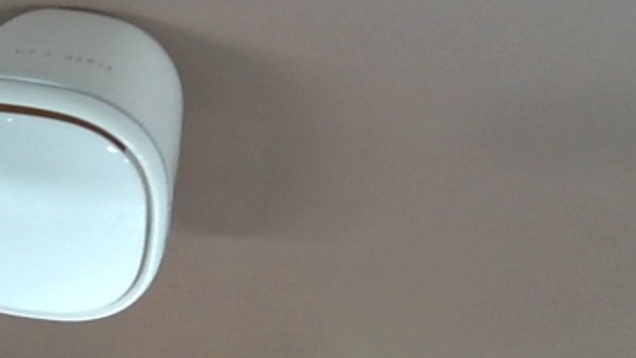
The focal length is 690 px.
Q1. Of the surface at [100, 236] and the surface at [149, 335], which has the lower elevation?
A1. The surface at [149, 335].

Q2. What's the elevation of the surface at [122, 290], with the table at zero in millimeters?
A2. Approx. 136 mm.

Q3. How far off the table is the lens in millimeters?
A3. Approx. 405 mm.

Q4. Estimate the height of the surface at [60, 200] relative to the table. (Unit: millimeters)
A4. Approx. 138 mm.

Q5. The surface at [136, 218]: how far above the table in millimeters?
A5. Approx. 136 mm.

